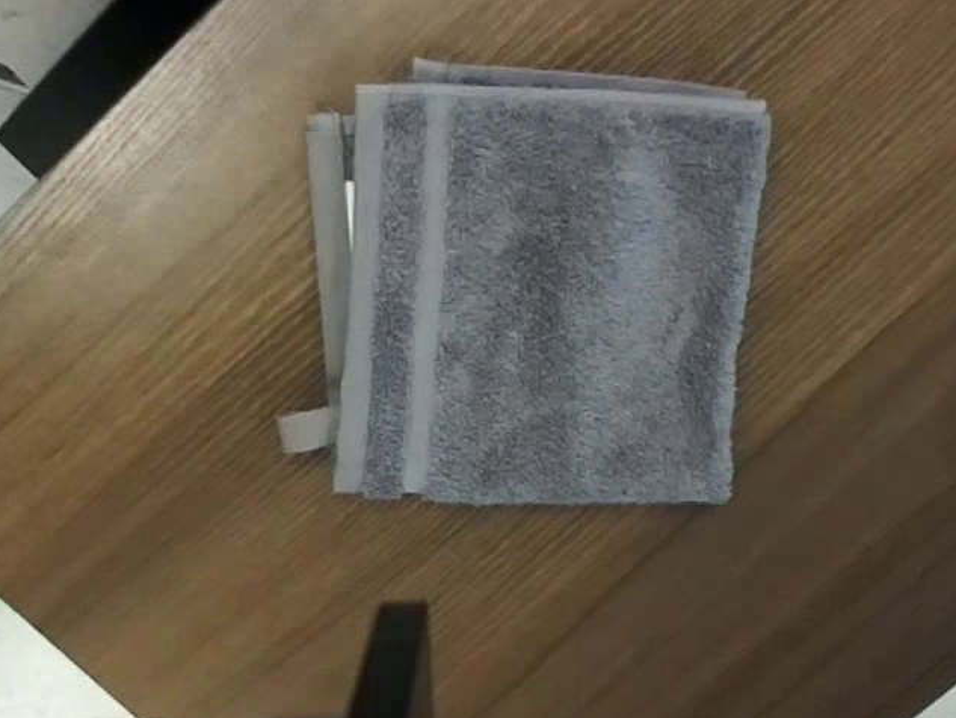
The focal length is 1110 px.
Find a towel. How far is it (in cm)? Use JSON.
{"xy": [552, 198], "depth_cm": 44.4}
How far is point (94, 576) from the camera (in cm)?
49.4
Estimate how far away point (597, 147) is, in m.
0.436
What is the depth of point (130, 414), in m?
0.475
